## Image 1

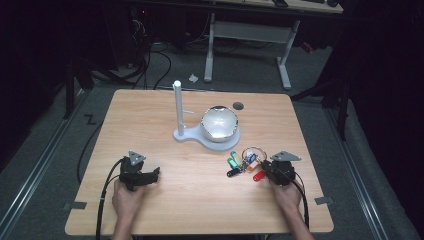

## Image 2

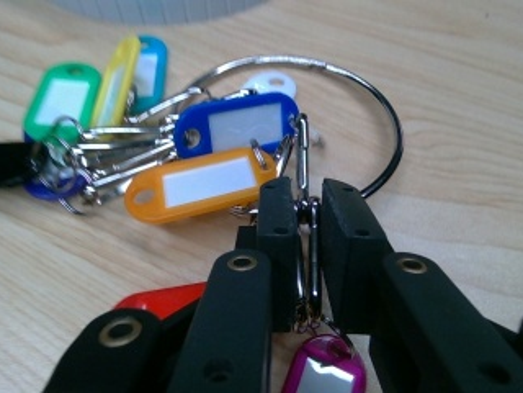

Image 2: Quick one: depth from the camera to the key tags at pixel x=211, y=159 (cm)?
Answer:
12.4 cm.
